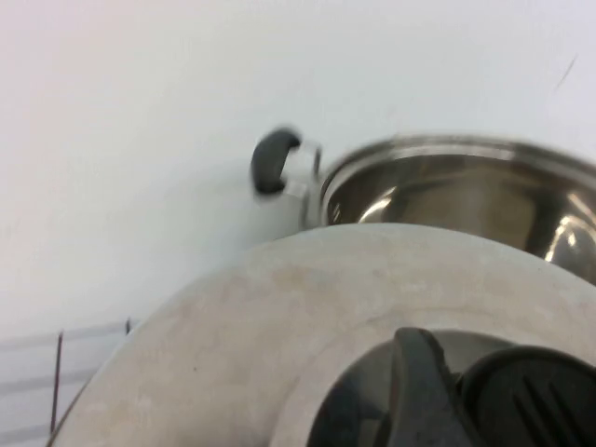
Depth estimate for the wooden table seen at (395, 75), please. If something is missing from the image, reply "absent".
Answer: absent
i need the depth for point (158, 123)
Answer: Around 39.3 cm.
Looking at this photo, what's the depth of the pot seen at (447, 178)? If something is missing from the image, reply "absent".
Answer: Around 45.0 cm.
